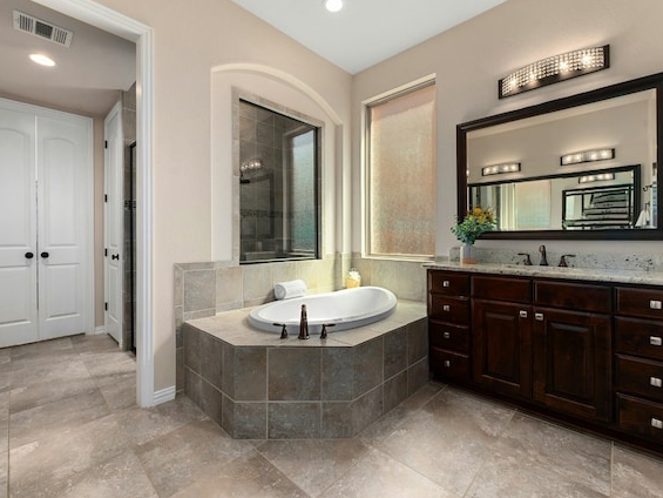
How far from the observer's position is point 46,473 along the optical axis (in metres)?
1.49

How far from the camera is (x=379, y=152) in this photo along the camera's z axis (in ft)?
11.7

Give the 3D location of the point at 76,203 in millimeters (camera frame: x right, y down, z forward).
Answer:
(-2904, -514, 3608)

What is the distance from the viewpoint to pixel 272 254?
3.04m

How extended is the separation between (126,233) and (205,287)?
4.57 ft

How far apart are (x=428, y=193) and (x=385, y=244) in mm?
721

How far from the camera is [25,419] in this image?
1932mm

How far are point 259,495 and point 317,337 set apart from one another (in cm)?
81

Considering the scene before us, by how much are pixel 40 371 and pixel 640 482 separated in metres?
4.00

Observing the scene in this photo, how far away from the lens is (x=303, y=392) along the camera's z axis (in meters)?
1.82

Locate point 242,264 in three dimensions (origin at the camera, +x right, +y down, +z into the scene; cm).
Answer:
(-76, 13, 272)

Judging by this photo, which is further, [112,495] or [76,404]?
[76,404]

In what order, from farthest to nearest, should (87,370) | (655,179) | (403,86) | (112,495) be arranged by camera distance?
(403,86) → (87,370) → (655,179) → (112,495)

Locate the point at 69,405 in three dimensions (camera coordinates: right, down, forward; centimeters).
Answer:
(-174, 104, 211)

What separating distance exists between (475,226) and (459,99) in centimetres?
114

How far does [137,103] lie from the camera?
2.10 metres

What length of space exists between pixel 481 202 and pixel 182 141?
2353mm

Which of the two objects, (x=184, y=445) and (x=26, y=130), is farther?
(x=26, y=130)

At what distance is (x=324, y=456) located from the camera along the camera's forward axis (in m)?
1.66

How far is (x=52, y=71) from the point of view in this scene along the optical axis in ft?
9.19

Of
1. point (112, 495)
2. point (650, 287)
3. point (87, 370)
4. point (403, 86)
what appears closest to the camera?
point (112, 495)

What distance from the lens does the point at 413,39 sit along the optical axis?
3.01 m

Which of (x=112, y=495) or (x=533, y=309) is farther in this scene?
(x=533, y=309)
